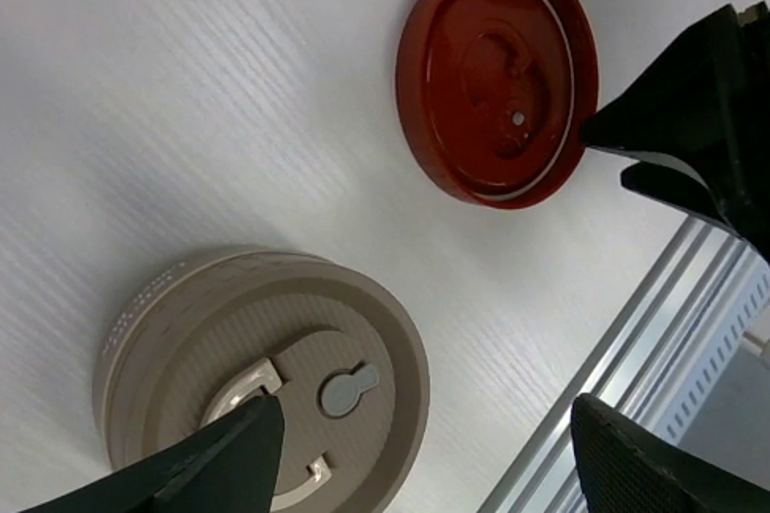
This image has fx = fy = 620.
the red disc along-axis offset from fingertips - 21 centimetres
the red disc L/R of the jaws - right
